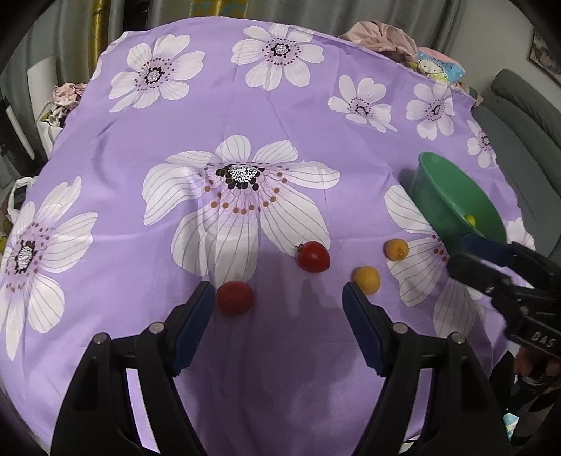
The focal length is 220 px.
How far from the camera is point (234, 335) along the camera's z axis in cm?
14.6

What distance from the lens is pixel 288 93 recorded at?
46.5 cm

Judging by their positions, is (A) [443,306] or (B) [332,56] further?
(B) [332,56]

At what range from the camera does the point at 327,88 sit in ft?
1.607

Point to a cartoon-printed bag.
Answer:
(438, 66)

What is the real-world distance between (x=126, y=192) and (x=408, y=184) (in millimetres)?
421

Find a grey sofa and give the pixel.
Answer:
(519, 115)

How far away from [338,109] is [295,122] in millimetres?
201

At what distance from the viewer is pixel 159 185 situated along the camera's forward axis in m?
0.189

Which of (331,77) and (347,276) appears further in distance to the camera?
(331,77)

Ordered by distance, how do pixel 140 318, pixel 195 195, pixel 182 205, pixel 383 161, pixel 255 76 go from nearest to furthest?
pixel 140 318 < pixel 182 205 < pixel 195 195 < pixel 383 161 < pixel 255 76

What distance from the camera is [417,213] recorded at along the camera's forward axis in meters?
0.239

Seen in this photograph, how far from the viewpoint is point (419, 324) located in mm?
174

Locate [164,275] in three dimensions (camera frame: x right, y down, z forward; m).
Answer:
(-0.088, 0.034, 0.143)

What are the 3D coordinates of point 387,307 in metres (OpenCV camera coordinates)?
(0.104, 0.076, 0.185)

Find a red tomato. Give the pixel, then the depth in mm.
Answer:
[235,298], 149 mm

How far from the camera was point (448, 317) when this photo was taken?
0.558 feet

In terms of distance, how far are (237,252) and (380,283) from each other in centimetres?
13.6

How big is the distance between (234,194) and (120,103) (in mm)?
439

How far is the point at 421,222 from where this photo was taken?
0.759ft
